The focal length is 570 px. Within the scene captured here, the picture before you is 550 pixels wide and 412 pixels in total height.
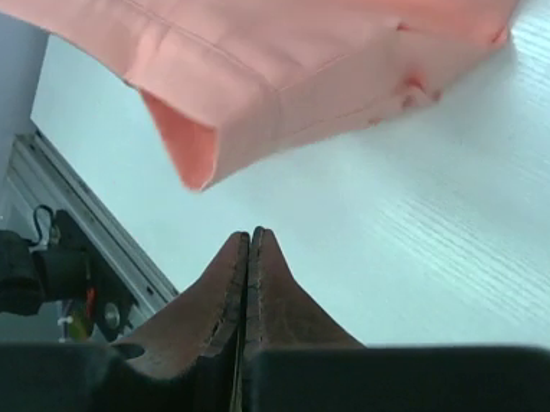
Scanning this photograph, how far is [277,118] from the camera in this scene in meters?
0.28

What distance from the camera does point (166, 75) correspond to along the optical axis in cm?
26.7

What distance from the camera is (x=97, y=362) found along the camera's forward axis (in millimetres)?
34

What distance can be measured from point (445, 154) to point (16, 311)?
49.4cm

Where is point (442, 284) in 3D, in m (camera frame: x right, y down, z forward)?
(0.110, 0.051, 0.376)

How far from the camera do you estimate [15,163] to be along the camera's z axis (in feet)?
2.82

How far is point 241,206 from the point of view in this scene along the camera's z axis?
0.51 m

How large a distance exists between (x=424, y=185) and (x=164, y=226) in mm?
303

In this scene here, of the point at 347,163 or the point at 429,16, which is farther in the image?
the point at 347,163

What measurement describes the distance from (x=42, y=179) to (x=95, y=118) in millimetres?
161

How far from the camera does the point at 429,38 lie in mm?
314

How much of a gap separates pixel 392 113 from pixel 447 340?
15.3 centimetres

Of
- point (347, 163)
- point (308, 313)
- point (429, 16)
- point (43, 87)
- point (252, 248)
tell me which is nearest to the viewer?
point (308, 313)

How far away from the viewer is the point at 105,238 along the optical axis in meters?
0.67

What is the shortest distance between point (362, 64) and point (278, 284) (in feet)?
0.73

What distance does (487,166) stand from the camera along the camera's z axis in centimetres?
35.0

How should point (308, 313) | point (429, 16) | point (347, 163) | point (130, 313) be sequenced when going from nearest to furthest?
point (308, 313) < point (429, 16) < point (347, 163) < point (130, 313)

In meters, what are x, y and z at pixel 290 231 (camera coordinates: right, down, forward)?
(0.012, 0.020, 0.469)

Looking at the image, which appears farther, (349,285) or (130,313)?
(130,313)

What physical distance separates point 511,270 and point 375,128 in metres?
0.13

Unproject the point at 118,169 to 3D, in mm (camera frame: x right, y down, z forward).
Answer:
(-180, -43, 656)

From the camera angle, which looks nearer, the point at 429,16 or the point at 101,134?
the point at 429,16

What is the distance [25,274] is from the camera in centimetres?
60.8
